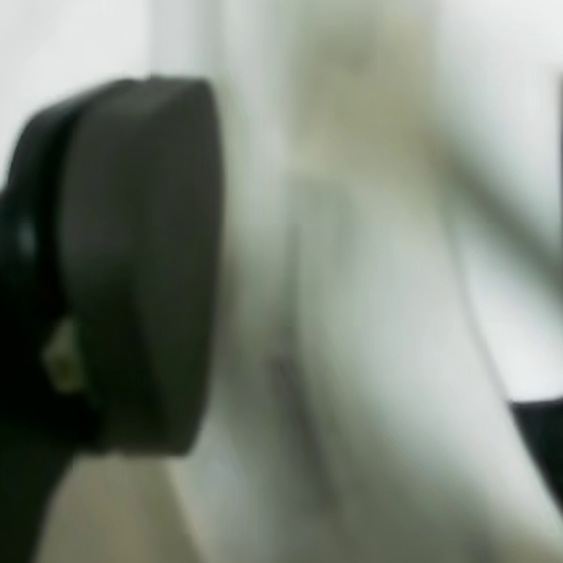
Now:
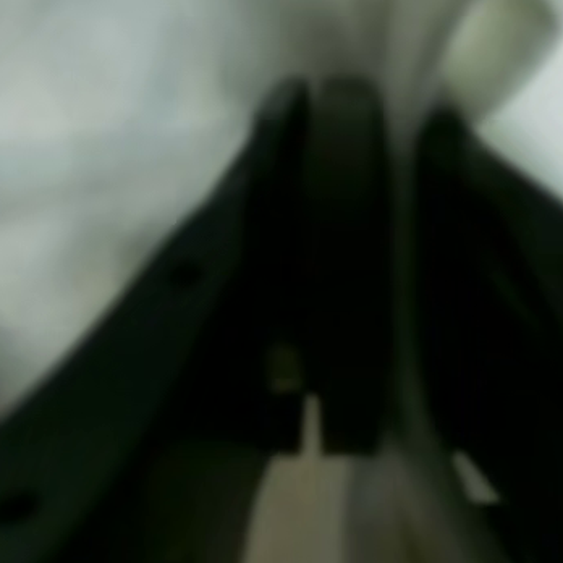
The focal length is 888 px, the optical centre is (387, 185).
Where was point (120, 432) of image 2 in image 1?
on the gripper
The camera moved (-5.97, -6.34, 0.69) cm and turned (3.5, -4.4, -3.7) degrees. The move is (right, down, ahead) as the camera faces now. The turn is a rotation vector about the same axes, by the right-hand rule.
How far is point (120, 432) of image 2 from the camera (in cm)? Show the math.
Same point in image 1: it moves with the camera, so can't triangulate
Depth ≈ 6.4 cm
